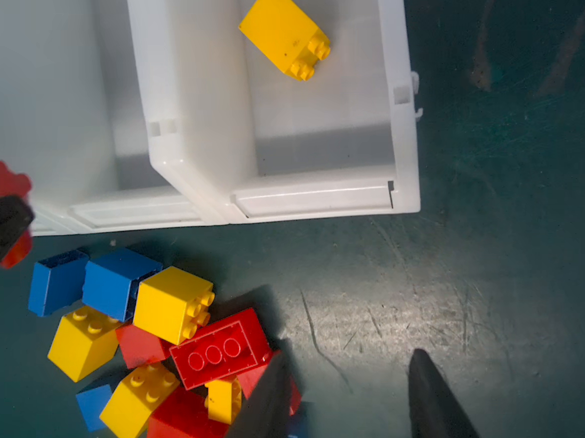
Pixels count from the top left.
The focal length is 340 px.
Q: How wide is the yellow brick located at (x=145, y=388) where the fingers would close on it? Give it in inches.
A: 1.3
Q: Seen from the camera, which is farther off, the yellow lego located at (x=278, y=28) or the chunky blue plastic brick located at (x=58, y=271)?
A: chunky blue plastic brick
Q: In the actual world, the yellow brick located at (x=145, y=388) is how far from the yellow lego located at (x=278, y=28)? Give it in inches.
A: 10.4
